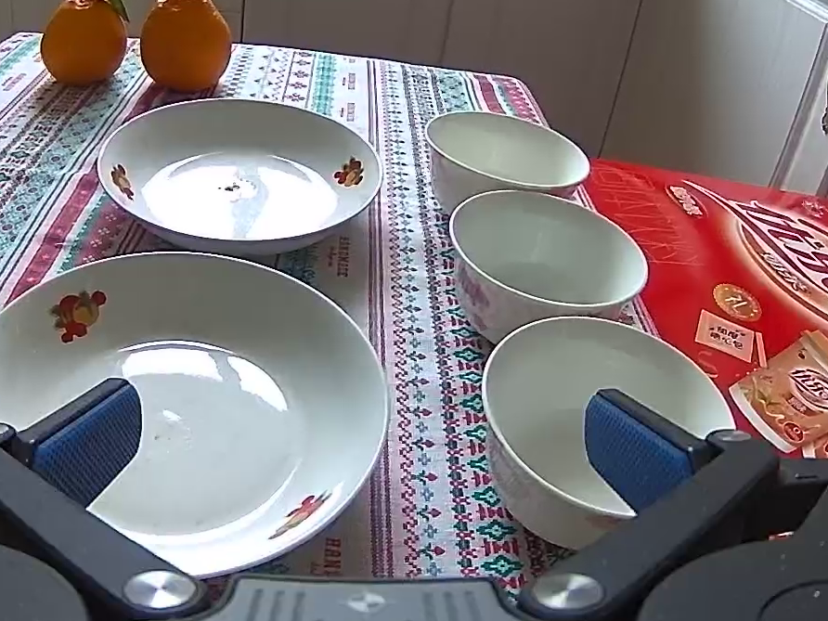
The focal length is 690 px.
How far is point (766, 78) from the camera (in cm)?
85.8
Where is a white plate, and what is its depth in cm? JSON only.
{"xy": [237, 177], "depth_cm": 47.5}
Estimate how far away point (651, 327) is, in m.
0.397
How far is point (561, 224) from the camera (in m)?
0.400
